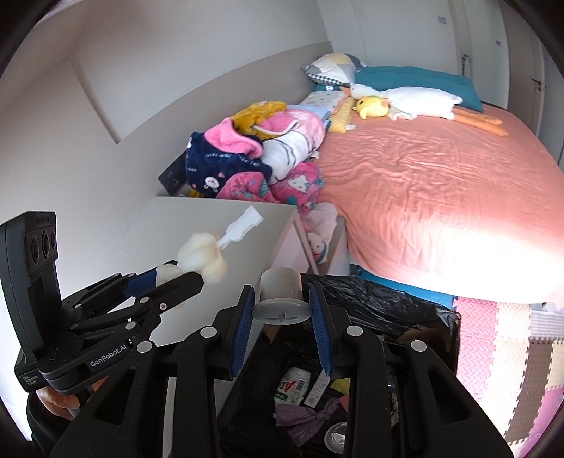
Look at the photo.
How far from the camera would you say the grey plastic cap at pixel x=281, y=299 is (cm)?
10.2 centimeters
Estimate the true distance between the purple bag at pixel x=310, y=416 and the grey plastic cap at pixel x=281, y=299. (in cm)
44.4 centimeters
Camera distance of the point at x=337, y=162 (cm)?
86.6 centimeters
Is it more than 80 centimeters from the camera to the purple bag at pixel x=310, y=416? Return a boolean.
false
How far back from the lens is the point at x=205, y=66 (cm)?
61.9 centimeters
Using depth, how far is the point at x=290, y=57 from the point at x=260, y=129 (cm)?
95.5 centimeters
Depth to the point at x=239, y=286, please. (in cm)
30.6 centimeters
